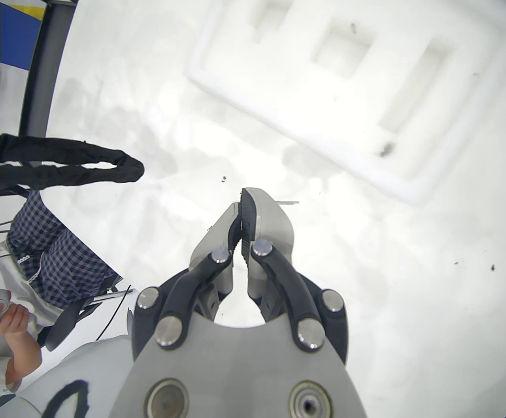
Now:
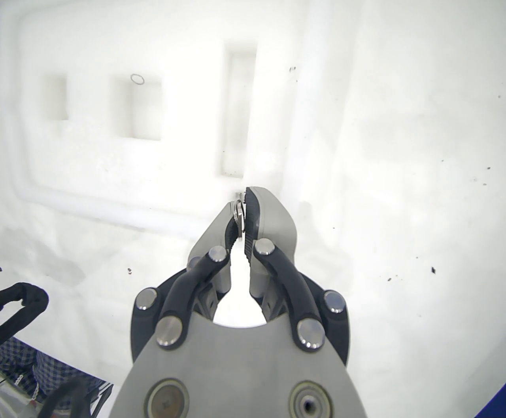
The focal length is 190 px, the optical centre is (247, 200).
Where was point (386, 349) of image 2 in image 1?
[421, 336]
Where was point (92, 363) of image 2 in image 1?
[126, 259]
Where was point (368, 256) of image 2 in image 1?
[447, 235]
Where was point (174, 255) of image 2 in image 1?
[274, 177]
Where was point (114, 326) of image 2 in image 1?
[175, 227]
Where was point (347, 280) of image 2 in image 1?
[419, 252]
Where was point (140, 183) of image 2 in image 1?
[294, 100]
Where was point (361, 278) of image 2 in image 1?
[431, 255]
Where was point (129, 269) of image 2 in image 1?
[225, 177]
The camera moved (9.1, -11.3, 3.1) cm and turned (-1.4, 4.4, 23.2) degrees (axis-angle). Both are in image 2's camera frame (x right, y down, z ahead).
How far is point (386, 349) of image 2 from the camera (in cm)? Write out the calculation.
In image 1: (421, 336)
Lens distortion: too large to triangulate
Depth by eye ≈ 21.5 cm
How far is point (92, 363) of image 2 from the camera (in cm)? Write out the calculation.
In image 1: (126, 259)
Lens distortion: too large to triangulate
Depth by eye ≈ 33.3 cm
